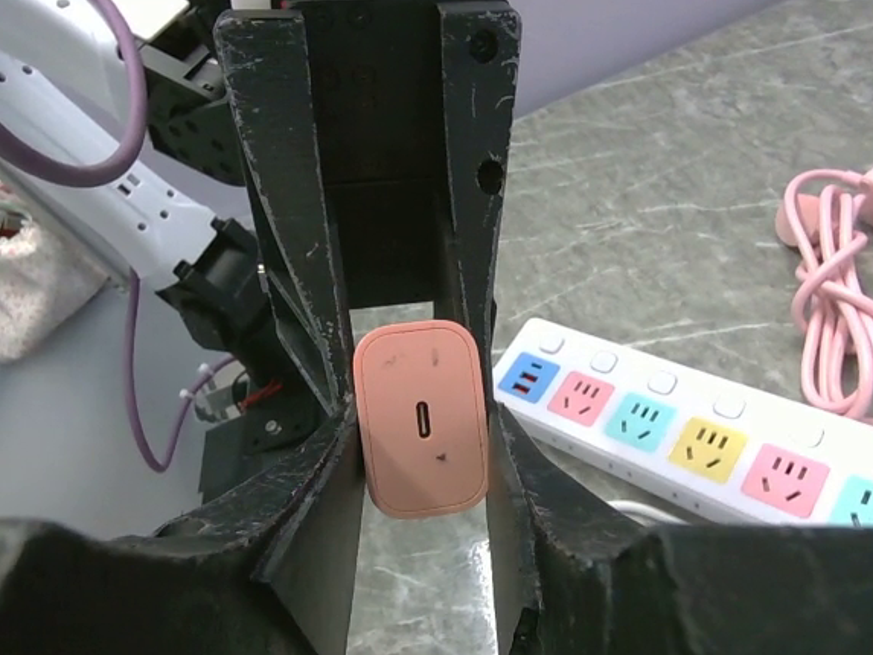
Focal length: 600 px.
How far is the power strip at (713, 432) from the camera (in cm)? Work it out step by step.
True size ≈ 8.2 cm
Edge pixels: (688, 509), (730, 380)
Apparent size = √((730 - 688)² + (509 - 380)²) = 136 px
Distance = focal length × true size / apparent size = 600 × 8.2 / 136 = 36.2 cm
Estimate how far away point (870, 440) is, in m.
0.31
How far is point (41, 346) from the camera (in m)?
0.78
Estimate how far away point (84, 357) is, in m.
0.72
